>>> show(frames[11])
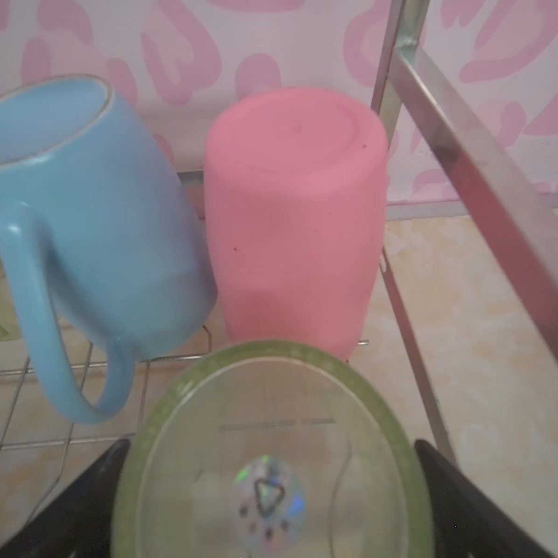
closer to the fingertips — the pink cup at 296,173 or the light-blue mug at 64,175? The pink cup
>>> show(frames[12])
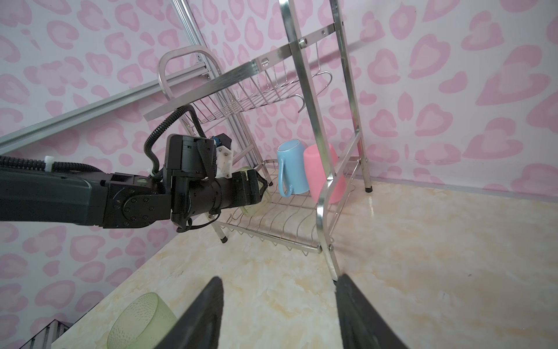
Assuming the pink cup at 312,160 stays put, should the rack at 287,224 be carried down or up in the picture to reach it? Up
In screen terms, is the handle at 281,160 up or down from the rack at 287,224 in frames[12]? Up
